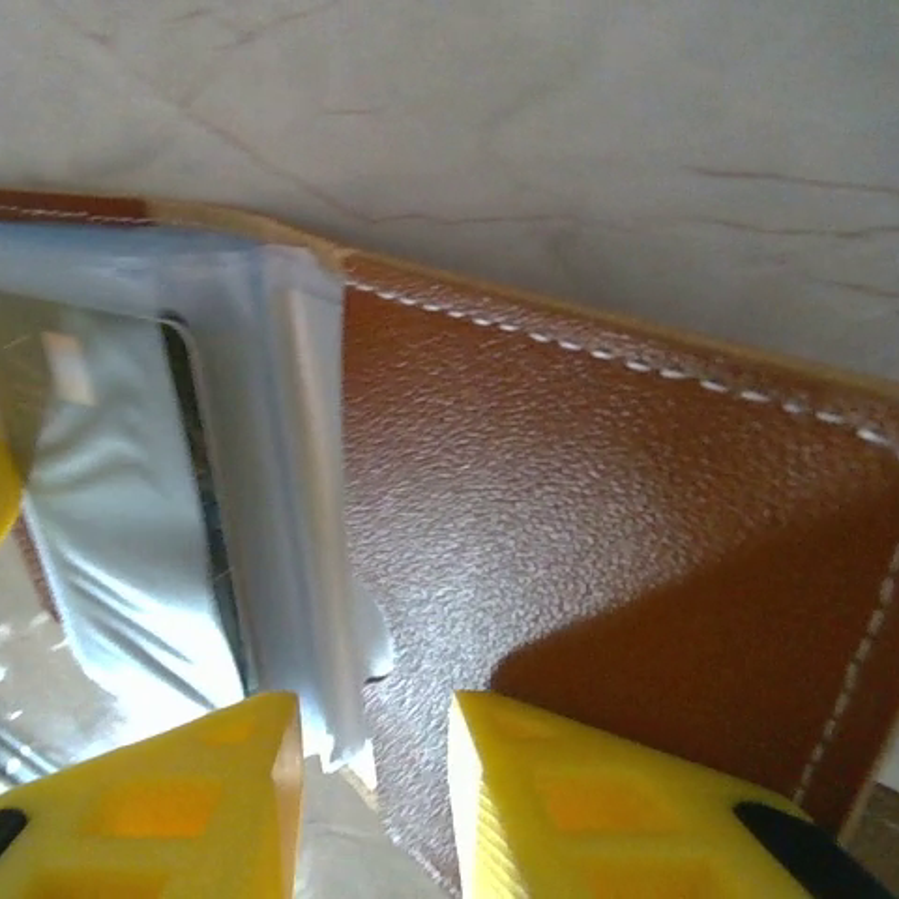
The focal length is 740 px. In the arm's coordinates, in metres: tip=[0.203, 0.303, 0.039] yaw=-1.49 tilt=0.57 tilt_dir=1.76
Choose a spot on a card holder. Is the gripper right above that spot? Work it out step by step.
Card holder: pixel (615, 544)
Spot straight below the gripper: (422, 666)
Error right in the image ≈ 0.023 m
Error up in the image ≈ 0.030 m
Image right, in the arm's axes = (cos(yaw), sin(yaw)) = (cos(-1.49), sin(-1.49)) = (0.081, -0.997)
Image up, in the arm's axes = (-sin(yaw), cos(yaw)) = (0.997, 0.081)
Move = error right · image right + error up · image up = 0.023 · (0.081, -0.997) + 0.030 · (0.997, 0.081) = (0.032, -0.021) m
Target = tip + move = (0.203, 0.303) + (0.032, -0.021) = (0.235, 0.282) m
Length of the move = √(0.032² + (-0.021)²) = 0.038 m
Lined up (within 0.02 m)? 0.038 ≥ 0.02, so no
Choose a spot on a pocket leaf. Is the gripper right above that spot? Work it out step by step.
Pocket leaf: pixel (306, 487)
Spot straight below the gripper: (422, 666)
Error right in the image ≈ -0.018 m
Error up in the image ≈ 0.023 m
Image right, in the arm's axes = (cos(yaw), sin(yaw)) = (cos(-1.49), sin(-1.49)) = (0.081, -0.997)
Image up, in the arm's axes = (-sin(yaw), cos(yaw)) = (0.997, 0.081)
Move = error right · image right + error up · image up = -0.018 · (0.081, -0.997) + 0.023 · (0.997, 0.081) = (0.021, 0.020) m
Target = tip + move = (0.203, 0.303) + (0.021, 0.020) = (0.224, 0.323) m
Length of the move = √(0.021² + 0.020²) = 0.029 m
Lined up (within 0.02 m)? 0.029 ≥ 0.02, so no
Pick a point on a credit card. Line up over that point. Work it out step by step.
Credit card: pixel (81, 431)
Spot straight below the gripper: (422, 666)
Error right in the image ≈ -0.060 m
Error up in the image ≈ 0.022 m
Image right, in the arm's axes = (cos(yaw), sin(yaw)) = (cos(-1.49), sin(-1.49)) = (0.081, -0.997)
Image up, in the arm's axes = (-sin(yaw), cos(yaw)) = (0.997, 0.081)
Move = error right · image right + error up · image up = -0.060 · (0.081, -0.997) + 0.022 · (0.997, 0.081) = (0.017, 0.062) m
Target = tip + move = (0.203, 0.303) + (0.017, 0.062) = (0.220, 0.365) m
Length of the move = √(0.017² + 0.062²) = 0.064 m
Lined up before the move (within 0.02 m)? 0.064 ≥ 0.02, so no
